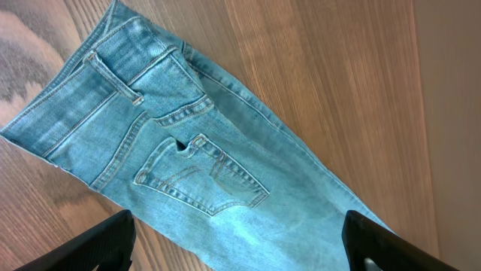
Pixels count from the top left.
Hey, how wide's the stitched back pocket? [metres] Tell me briefly.

Approximately 0.087 m.

Looking at this photo, what's the depth of the stitched back pocket? [metres] Tell me briefly.

I'd say 0.307 m.

